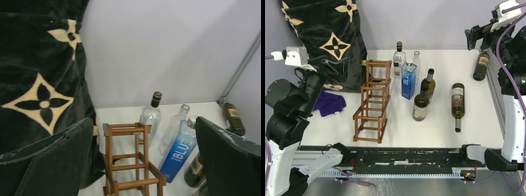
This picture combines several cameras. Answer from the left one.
Operator: How far apart are the blue square bottle @ 177,153 and the spot at pixel 83,108 in real space, point to point?
A) 2635 mm B) 1314 mm C) 327 mm D) 655 mm
Robot: C)
Operator: Say which is nearer to the lens: the spot at pixel 256,19 or the blue square bottle @ 177,153.
A) the spot at pixel 256,19 B) the blue square bottle @ 177,153
Robot: B)
Operator: How far is the spot at pixel 149,169 from me, looking through this camera?
A) 303 mm B) 499 mm C) 821 mm
Robot: B)
Operator: how far between the spot at pixel 256,19 and the spot at pixel 206,123
A) 230 mm B) 460 mm C) 922 mm D) 1848 mm
Robot: C)
Operator: Now find how far the spot at pixel 205,144 is from the spot at pixel 115,8.
A) 316 mm B) 613 mm C) 1187 mm D) 163 mm
Robot: B)
